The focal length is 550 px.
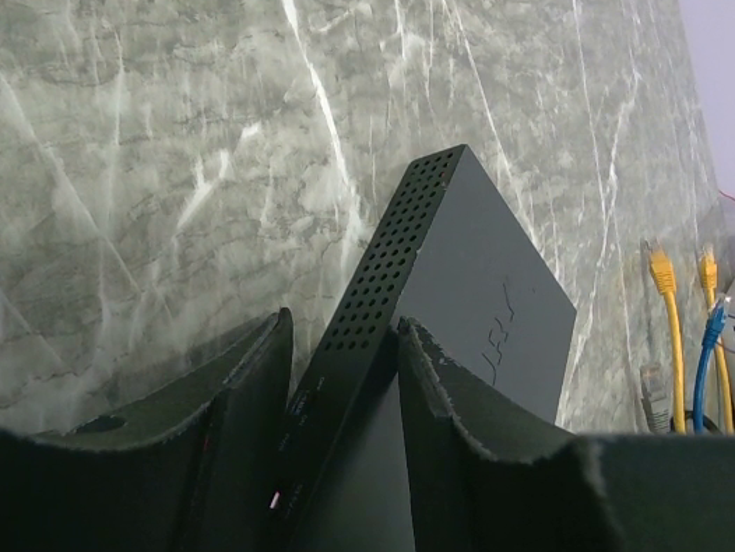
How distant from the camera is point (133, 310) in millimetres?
125

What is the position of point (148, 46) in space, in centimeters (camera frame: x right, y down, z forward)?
(-5.5, -5.8, 13.5)

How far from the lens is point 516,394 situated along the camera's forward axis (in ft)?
0.640

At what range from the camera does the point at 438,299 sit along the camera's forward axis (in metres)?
0.170

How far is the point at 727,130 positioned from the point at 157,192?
2.400 ft

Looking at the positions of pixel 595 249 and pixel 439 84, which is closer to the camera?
pixel 439 84

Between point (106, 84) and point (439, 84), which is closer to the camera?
point (106, 84)

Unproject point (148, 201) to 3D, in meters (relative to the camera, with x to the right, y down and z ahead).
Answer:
(-0.053, -0.018, 0.130)

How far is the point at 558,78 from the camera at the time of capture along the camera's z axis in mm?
327

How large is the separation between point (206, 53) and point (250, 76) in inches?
0.57

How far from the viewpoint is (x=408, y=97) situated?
0.213 m

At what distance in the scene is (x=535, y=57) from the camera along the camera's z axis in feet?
1.006

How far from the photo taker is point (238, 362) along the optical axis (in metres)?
0.106

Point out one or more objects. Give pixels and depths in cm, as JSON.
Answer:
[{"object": "table", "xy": [130, 134], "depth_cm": 12.9}, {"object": "switch", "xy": [478, 273], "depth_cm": 18.9}]

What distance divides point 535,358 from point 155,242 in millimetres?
146

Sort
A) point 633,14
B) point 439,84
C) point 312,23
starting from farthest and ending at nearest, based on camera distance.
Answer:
1. point 633,14
2. point 439,84
3. point 312,23

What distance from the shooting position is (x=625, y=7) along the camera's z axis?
45.7 centimetres

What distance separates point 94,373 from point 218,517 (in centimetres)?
5.3
